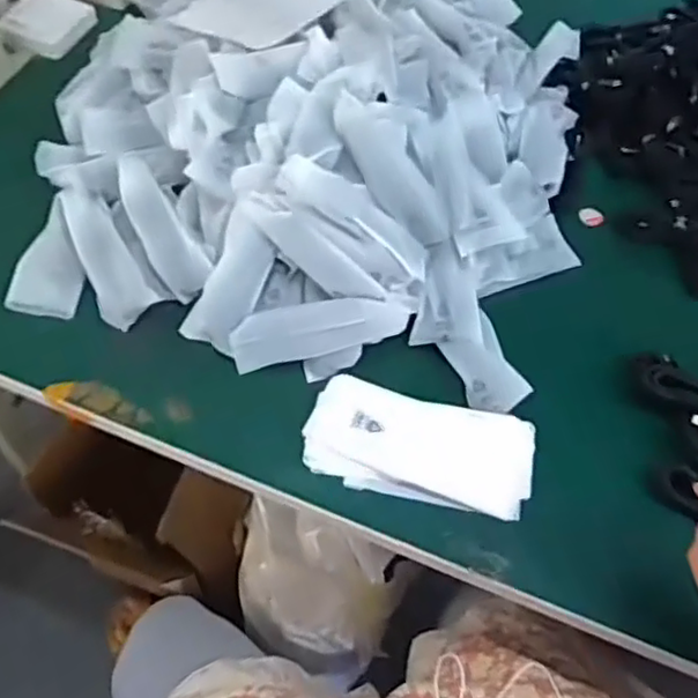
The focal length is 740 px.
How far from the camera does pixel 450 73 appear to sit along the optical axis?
784mm

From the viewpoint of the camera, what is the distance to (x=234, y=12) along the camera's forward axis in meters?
0.856

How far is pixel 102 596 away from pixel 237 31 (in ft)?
3.043

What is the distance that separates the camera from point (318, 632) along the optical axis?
0.799m

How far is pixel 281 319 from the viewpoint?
0.658m

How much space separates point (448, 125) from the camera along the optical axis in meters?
0.697

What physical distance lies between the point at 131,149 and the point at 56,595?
2.840 feet

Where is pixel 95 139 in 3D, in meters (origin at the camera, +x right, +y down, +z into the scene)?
(-0.258, -0.213, 0.754)

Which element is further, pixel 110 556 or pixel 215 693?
pixel 110 556

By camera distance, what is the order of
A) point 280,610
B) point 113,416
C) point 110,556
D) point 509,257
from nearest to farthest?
point 113,416 < point 509,257 < point 280,610 < point 110,556

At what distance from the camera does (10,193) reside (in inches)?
33.79

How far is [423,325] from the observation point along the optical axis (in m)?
0.661

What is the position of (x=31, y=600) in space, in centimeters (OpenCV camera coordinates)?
(-55.2, 43.7, 129.0)

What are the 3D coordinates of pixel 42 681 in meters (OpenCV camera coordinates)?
(-0.515, 0.558, 1.245)

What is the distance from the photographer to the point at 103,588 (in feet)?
4.127

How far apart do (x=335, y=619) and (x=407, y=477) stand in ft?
0.891

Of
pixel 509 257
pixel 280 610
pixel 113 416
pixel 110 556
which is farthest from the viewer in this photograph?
pixel 110 556

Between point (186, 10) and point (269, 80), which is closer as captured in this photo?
point (269, 80)

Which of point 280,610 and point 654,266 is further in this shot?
point 280,610

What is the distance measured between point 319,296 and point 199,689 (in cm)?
36.2

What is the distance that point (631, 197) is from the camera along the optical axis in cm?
77.8

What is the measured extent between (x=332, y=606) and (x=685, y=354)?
17.68 inches

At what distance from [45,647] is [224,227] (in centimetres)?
93.8
